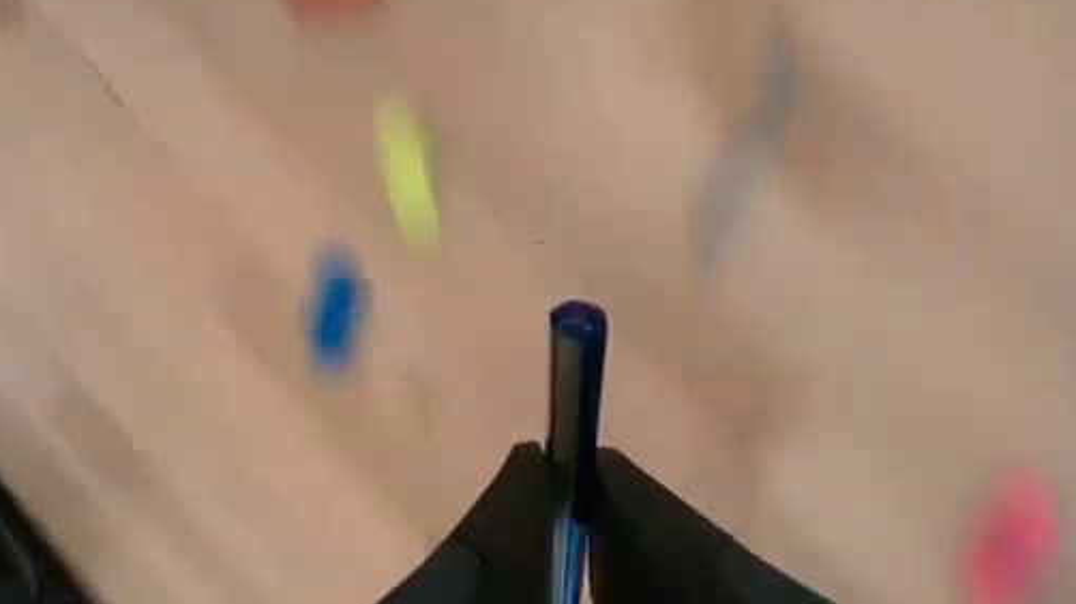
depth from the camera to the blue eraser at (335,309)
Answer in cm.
35.0 cm
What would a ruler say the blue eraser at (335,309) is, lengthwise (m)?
0.060 m
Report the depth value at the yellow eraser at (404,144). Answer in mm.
330 mm
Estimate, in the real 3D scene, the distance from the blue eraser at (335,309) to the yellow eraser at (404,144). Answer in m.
0.088 m
